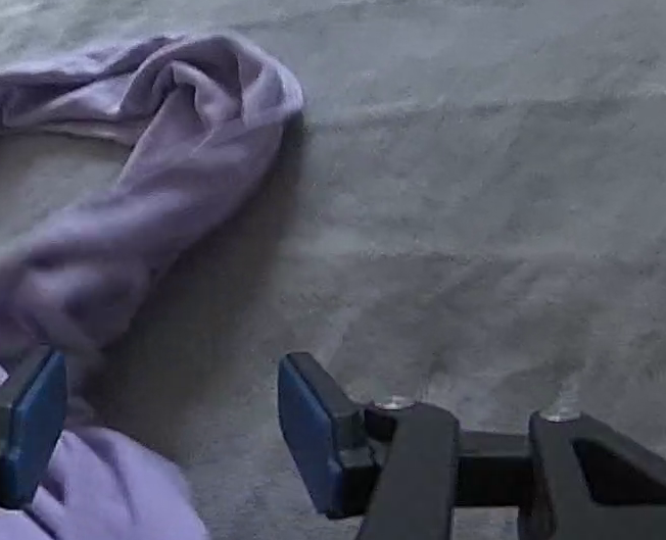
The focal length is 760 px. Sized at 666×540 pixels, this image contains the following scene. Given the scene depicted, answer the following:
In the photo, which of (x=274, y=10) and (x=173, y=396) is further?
(x=274, y=10)

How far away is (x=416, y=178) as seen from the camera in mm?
239

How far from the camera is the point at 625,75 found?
0.227 metres

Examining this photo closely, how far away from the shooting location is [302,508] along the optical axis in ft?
0.628

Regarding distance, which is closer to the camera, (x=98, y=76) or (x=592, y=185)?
(x=592, y=185)

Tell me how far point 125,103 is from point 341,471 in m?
0.243

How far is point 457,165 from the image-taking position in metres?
0.235

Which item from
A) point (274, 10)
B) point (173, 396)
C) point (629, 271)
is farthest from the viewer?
point (274, 10)

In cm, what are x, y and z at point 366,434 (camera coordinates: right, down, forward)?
(0.5, 2.3, 10.4)

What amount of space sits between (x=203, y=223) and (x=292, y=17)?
11.1 cm

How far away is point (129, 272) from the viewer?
9.38 inches

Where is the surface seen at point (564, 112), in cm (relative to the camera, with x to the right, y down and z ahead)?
(7.4, -4.7, 22.9)

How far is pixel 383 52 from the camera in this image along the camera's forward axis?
0.276 m

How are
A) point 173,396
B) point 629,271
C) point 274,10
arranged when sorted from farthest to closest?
point 274,10
point 173,396
point 629,271

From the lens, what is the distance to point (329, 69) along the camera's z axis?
0.283 m

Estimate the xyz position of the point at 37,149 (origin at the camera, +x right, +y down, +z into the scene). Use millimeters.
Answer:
(-135, -55, 328)

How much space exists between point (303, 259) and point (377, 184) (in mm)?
34

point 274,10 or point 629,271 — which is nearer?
point 629,271

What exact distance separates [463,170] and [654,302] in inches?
2.96

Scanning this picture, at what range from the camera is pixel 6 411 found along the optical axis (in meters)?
0.098

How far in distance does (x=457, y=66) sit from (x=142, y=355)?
145 millimetres

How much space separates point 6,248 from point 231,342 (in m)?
0.128

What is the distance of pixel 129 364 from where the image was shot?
9.45 inches
